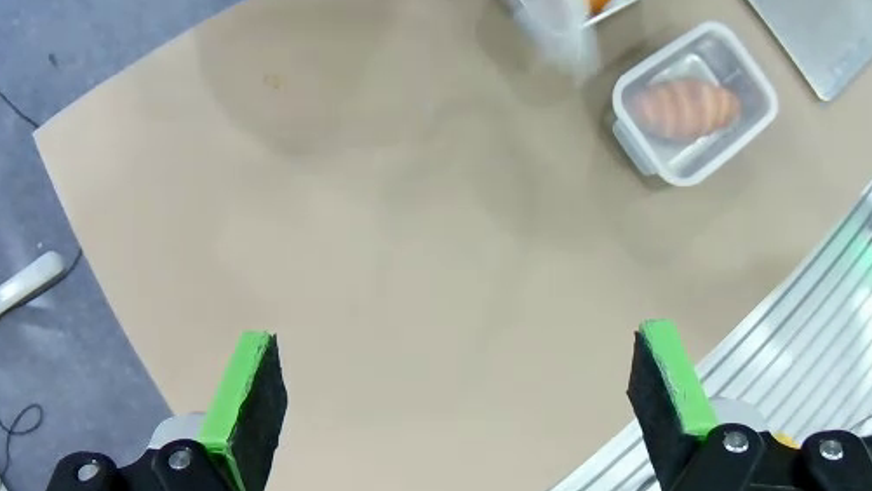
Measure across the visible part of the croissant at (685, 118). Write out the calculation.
Actual size ≈ 6.8 cm
Endpoints: (685, 79), (685, 140)
Apparent size = 140 - 79 = 61 px
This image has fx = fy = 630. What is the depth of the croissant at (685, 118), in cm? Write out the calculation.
Depth = focal length × actual size / apparent size = 630 × 6.8 / 61 = 70.2 cm
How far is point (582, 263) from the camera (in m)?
0.629
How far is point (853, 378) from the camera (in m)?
0.788
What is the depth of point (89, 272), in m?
1.356
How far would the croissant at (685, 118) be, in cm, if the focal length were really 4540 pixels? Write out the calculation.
Depth = focal length × actual size / apparent size = 4540 × 6.8 / 61 = 506.1 cm
